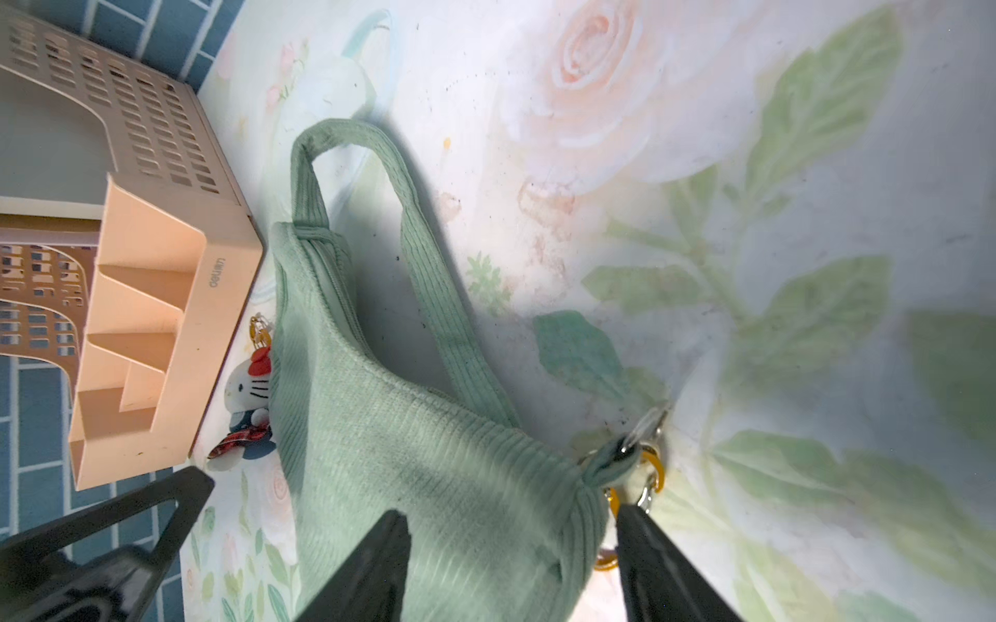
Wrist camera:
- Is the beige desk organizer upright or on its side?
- It looks upright, with its compartments facing outward.
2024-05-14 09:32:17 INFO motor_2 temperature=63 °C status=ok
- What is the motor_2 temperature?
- 63 °C
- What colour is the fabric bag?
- The fabric bag is light green.
- How far off is the spot @ (261, 362) from the hand's fingertips? A rough figure will do.
- 27 cm.
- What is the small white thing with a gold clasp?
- A cartoon character keychain
